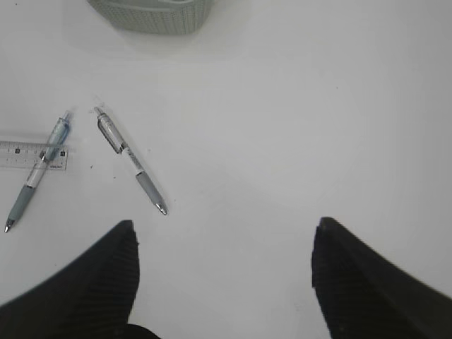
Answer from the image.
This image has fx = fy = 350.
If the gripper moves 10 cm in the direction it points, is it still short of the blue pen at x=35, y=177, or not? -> yes
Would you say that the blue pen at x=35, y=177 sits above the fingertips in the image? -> Yes.
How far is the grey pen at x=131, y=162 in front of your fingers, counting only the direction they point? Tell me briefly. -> 26.4 cm in the pointing direction.
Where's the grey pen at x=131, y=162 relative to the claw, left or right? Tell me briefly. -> The answer is left.
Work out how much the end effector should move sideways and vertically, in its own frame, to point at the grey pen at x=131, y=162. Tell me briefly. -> It's 10.2 cm left and 9.9 cm down.
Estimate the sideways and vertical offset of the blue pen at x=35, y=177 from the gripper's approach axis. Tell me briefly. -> The gripper should go 20.8 cm left and 11.2 cm down.
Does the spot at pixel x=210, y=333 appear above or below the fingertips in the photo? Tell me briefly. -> In the photo, the spot at pixel x=210, y=333 is below the fingertips.
